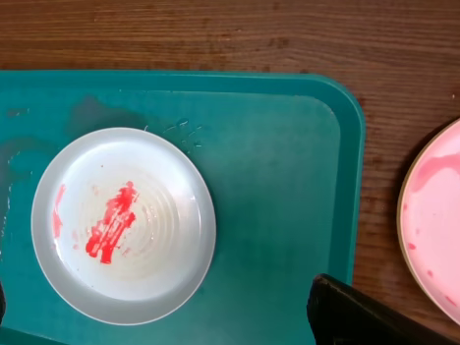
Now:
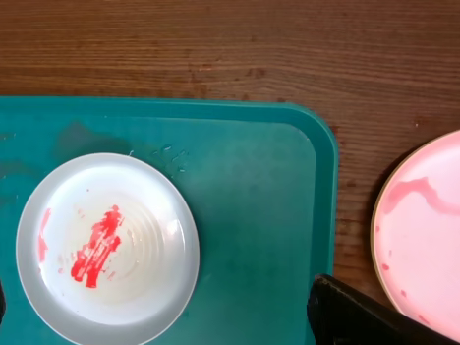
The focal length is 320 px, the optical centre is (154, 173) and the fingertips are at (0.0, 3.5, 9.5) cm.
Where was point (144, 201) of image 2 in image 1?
[160, 176]
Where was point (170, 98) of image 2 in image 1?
[187, 71]
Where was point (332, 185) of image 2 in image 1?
[357, 162]
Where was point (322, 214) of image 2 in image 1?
[346, 194]
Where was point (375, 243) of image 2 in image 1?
[402, 222]
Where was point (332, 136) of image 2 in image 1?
[359, 109]
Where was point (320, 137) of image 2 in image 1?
[346, 110]
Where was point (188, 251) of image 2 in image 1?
[204, 229]
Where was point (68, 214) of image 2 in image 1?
[82, 190]
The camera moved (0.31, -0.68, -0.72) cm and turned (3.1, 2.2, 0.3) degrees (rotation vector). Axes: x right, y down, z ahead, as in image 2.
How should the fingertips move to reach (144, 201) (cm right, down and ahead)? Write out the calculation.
Same point in image 1: (160, 176)
Lens distortion: small
Corrected for the turn = (160, 176) rotated by (-3.1, -2.2, -0.3) degrees = (148, 193)
Shift in y = 193 - 201 = -8 px, too small to triangulate
Estimated depth ≈ 31.4 cm
Right of the camera = (x - centre x) · depth / focal length = (144 - 154) · 31.4 / 320 = -1.0 cm
Down from the camera = (y - centre y) · depth / focal length = (201 - 173) · 31.4 / 320 = 2.7 cm
Offset = (right, down, depth) - fingertips = (-1.0, 2.7, 31.4) - (0.0, 3.5, 9.5) = (-1.0, -0.8, 21.9) cm
Is that point where the fingertips would close? no
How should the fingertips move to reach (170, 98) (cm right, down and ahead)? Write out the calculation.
Same point in image 1: (187, 71)
Lens distortion: small
Corrected for the turn = (187, 71) rotated by (-3.1, -2.2, -0.3) degrees = (174, 90)
Shift in y = 90 - 98 = -8 px, too small to triangulate
Estimated depth ≈ 31.5 cm
Right of the camera = (x - centre x) · depth / focal length = (170 - 154) · 31.5 / 320 = 1.6 cm
Down from the camera = (y - centre y) · depth / focal length = (98 - 173) · 31.5 / 320 = -7.4 cm
Offset = (right, down, depth) - fingertips = (1.6, -7.4, 31.5) - (0.0, 3.5, 9.5) = (1.6, -10.9, 22.0) cm
Is that point where the fingertips would close? no
